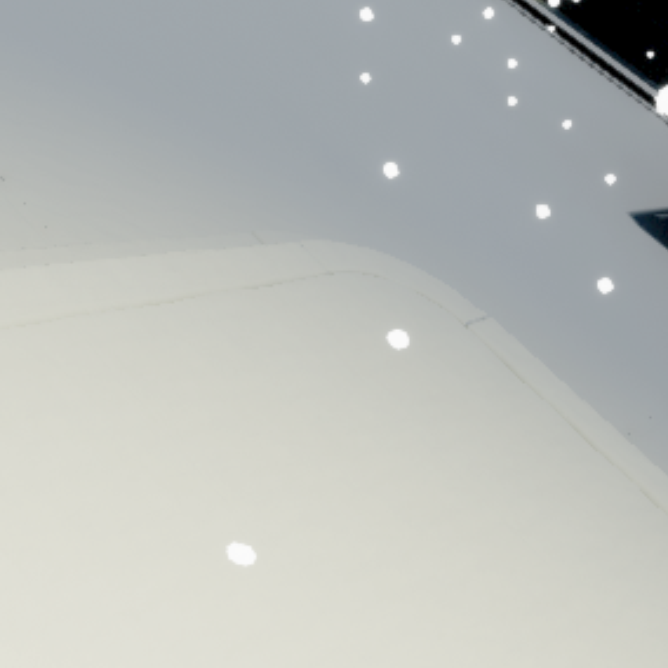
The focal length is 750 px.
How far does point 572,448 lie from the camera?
184 inches

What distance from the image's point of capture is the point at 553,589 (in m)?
3.59

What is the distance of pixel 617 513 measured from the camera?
14.1 ft

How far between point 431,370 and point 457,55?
9.88 metres

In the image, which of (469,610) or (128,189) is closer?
(469,610)

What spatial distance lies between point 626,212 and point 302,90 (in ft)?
16.5

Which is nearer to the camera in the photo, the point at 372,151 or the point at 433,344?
the point at 433,344

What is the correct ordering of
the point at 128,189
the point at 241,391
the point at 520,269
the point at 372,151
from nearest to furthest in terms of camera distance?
the point at 241,391, the point at 128,189, the point at 520,269, the point at 372,151

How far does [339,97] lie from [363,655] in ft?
23.0

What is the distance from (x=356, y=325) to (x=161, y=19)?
4874 millimetres

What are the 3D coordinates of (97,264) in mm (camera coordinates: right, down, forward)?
(-1139, -334, 4172)

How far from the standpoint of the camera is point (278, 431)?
3755mm

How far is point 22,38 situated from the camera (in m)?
6.54

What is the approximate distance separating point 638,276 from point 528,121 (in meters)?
4.27

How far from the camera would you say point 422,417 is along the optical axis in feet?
14.1

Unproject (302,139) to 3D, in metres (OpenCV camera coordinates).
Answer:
(-0.21, -1.79, 7.37)

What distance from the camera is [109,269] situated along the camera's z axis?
164 inches

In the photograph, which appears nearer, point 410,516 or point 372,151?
point 410,516

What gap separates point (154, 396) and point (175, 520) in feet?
2.30

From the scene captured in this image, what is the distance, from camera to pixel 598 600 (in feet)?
11.9

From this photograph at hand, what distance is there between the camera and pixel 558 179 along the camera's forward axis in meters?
10.1

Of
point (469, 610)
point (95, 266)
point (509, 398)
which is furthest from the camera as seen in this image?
point (509, 398)

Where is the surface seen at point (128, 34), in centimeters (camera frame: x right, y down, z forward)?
(-174, -267, 752)
